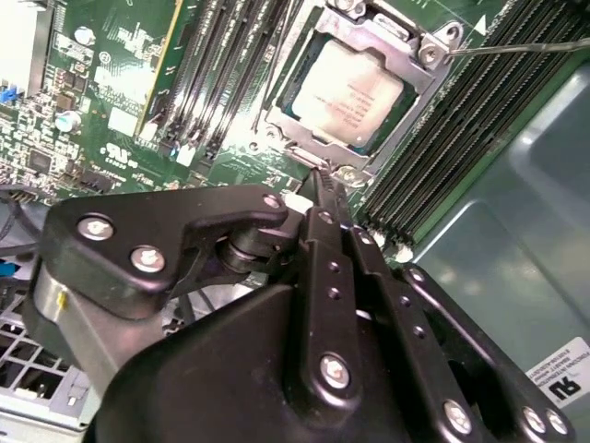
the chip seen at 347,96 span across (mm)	43
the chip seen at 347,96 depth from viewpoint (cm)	17.6
